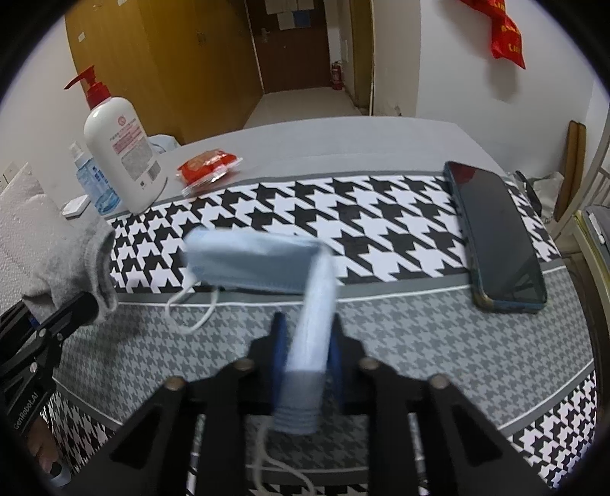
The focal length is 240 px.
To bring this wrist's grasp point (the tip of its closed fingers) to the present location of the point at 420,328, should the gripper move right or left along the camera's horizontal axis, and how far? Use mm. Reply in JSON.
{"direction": "right", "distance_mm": 68}

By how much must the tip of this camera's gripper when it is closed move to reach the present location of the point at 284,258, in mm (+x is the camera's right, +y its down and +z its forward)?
(-12, -37, -9)

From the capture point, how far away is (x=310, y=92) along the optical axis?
2.659 meters

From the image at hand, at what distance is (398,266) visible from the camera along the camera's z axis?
0.496 feet

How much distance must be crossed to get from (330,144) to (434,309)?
8.42 inches

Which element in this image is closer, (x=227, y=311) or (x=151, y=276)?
(x=227, y=311)

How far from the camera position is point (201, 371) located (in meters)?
0.124

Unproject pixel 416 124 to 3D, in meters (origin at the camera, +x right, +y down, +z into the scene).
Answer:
(0.167, -0.202, 0.279)

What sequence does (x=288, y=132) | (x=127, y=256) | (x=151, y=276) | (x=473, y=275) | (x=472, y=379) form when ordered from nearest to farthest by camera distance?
(x=472, y=379)
(x=473, y=275)
(x=151, y=276)
(x=127, y=256)
(x=288, y=132)

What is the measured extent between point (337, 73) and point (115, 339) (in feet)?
11.798

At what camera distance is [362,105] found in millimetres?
2127

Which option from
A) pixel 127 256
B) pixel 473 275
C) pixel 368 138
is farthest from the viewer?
pixel 368 138

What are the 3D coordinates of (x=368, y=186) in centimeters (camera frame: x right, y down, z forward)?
(5.8, -6.6, 20.1)

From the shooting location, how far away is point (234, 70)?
1.725 metres

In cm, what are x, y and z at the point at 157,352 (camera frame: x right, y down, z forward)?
(-10.6, 6.6, 13.2)

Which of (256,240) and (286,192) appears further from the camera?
(286,192)

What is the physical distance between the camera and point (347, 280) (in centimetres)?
15.0

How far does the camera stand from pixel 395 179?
0.205 metres

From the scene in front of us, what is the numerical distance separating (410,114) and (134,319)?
1316 millimetres

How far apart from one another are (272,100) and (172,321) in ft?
10.786

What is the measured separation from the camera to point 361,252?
0.161m

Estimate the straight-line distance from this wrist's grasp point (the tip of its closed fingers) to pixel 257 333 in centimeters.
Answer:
3.3

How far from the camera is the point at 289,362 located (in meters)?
0.090

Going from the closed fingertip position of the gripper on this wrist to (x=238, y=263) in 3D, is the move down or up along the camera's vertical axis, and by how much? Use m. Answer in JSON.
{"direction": "up", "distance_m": 0.035}

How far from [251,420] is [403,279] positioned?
128 millimetres

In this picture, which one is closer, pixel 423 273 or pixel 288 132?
pixel 423 273

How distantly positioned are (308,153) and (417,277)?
18.0cm
